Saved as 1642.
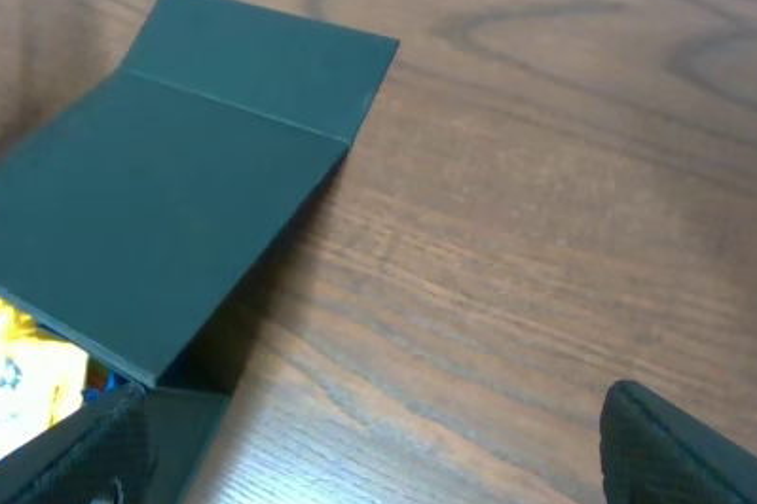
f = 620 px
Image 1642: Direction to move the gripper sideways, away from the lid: right.
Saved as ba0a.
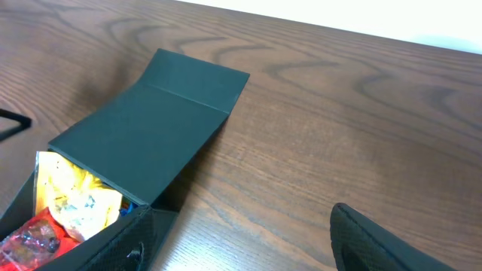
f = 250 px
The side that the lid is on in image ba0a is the left.
